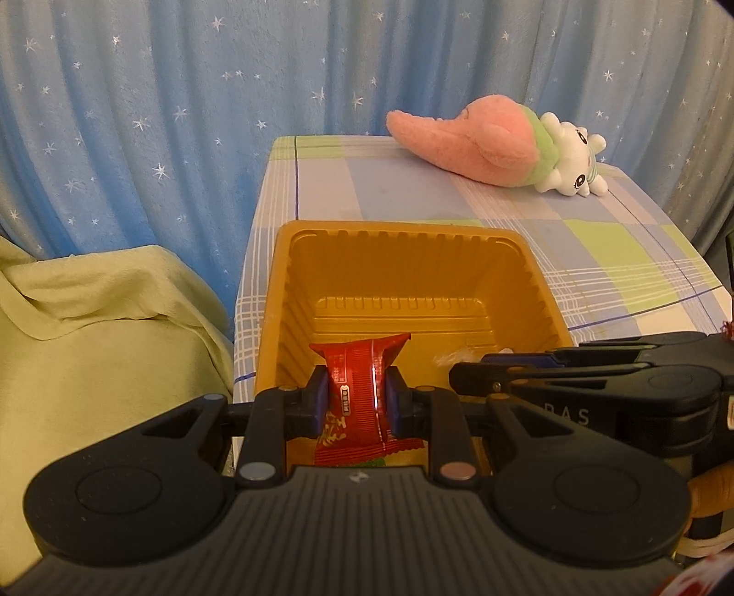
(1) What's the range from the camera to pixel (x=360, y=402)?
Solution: around 5.4 inches
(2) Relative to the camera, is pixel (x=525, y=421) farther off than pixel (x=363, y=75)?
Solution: no
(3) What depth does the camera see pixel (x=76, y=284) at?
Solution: around 22.6 inches
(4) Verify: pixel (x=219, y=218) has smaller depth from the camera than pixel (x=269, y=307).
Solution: no
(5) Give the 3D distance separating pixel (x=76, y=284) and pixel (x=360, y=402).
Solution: around 30.4 inches
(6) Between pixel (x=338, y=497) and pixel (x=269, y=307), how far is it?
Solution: around 6.7 inches
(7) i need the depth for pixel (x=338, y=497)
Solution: around 2.1 inches
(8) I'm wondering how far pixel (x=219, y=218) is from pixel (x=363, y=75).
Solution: around 17.2 inches
